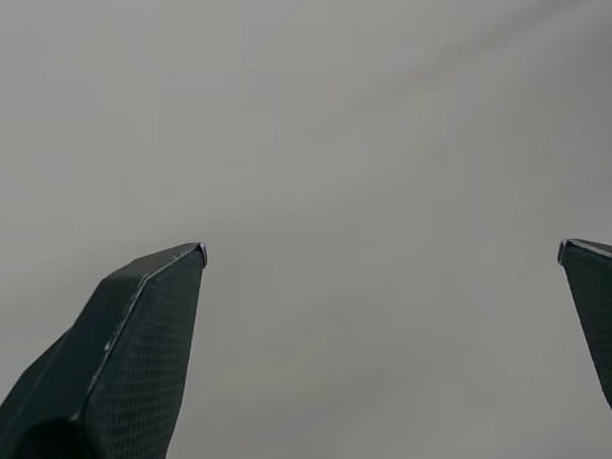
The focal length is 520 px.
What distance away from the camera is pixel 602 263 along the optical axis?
0.276 ft

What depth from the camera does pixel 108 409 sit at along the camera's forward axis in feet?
0.199

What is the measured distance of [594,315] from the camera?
8.7 centimetres

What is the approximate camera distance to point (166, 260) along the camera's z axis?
86 mm

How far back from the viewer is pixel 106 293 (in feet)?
0.239

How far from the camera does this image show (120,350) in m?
0.064

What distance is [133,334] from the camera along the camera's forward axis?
0.223ft

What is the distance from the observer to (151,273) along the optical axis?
77 millimetres

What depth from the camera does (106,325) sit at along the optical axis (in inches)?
2.61
